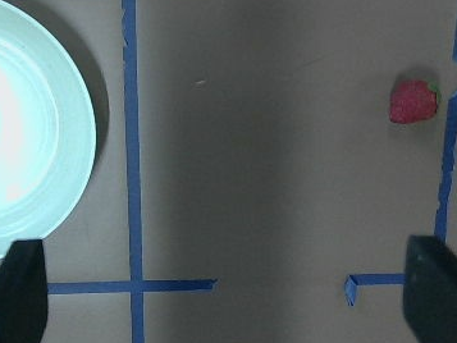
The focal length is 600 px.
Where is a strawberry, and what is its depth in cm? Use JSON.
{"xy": [414, 101], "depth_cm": 41.7}
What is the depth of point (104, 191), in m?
0.457
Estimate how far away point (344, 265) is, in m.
0.477
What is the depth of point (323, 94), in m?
0.444
